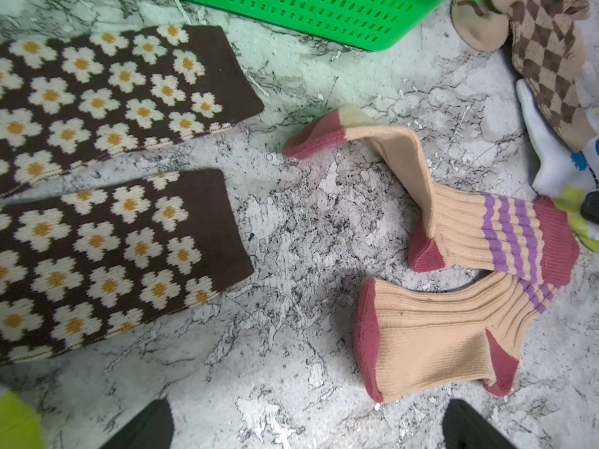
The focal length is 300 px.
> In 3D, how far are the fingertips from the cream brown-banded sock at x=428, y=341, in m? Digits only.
0.164
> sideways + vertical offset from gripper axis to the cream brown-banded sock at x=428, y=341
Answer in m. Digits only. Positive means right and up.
[0.096, -0.076]
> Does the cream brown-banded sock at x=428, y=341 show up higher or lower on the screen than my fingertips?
higher
